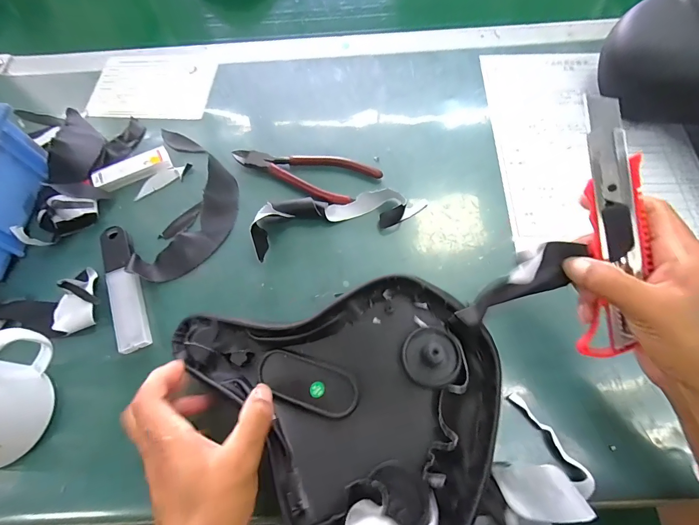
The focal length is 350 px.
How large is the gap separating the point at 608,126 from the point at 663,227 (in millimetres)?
71

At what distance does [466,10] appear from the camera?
1096 millimetres

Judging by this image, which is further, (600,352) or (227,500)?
(600,352)

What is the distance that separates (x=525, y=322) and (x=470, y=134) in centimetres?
21.5

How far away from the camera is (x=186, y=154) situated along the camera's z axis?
400 mm

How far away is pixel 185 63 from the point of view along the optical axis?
465mm

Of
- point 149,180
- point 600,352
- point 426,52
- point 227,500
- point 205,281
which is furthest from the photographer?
point 426,52

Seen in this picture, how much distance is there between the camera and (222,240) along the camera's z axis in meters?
0.354

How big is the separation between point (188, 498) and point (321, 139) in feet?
1.140

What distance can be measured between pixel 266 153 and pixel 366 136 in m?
0.115

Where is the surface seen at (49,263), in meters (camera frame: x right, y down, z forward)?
(-0.300, 0.001, 0.349)

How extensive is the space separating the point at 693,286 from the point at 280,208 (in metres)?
0.310

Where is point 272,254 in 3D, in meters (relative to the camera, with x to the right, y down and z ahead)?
(-0.076, -0.008, 0.343)

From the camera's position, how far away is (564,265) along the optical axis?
24.3 cm

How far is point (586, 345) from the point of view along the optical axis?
24.5cm

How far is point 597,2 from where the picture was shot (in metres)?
0.990

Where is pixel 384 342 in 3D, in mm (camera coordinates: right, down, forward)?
(25, 58, 254)

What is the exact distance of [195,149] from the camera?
1.321 feet

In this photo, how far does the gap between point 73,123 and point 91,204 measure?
0.417 ft

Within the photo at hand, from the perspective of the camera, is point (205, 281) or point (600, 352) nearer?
point (600, 352)

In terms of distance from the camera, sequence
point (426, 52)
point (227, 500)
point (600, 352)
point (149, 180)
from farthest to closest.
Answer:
point (426, 52)
point (149, 180)
point (600, 352)
point (227, 500)

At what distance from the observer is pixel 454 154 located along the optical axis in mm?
388
